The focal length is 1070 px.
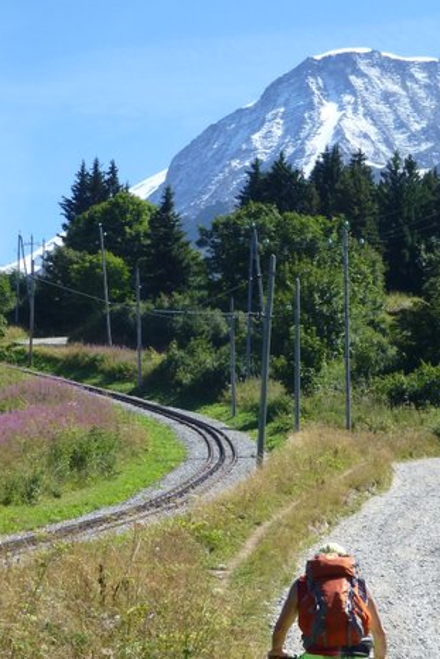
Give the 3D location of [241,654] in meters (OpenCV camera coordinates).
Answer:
(0.20, 3.12, 10.31)

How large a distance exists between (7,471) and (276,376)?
31.9m

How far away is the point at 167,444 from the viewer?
137 ft

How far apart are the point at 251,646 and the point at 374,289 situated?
6632cm

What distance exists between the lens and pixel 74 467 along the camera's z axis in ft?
106

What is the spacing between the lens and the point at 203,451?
40.1 m

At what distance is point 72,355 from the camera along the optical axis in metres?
76.6

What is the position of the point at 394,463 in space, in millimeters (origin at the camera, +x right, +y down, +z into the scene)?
(6572, 5063, 40891)

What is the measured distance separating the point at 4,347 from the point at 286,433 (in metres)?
30.5

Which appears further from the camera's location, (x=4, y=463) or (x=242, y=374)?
(x=242, y=374)

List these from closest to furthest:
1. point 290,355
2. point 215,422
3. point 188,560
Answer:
point 188,560 → point 215,422 → point 290,355

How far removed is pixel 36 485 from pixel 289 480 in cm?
676

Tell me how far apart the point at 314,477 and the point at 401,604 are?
13319mm

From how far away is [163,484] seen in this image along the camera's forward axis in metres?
31.2

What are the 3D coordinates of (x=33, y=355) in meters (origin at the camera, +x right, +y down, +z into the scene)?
(-13.84, 1.95, 78.78)

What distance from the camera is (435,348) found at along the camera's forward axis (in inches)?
2417

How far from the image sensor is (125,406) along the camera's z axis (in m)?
54.3

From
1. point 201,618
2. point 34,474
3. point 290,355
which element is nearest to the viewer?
point 201,618

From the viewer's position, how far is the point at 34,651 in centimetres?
826

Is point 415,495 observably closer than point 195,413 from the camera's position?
Yes

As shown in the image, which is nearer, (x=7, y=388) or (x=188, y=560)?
(x=188, y=560)

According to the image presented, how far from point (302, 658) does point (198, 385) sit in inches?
2215

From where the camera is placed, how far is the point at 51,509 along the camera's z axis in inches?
990
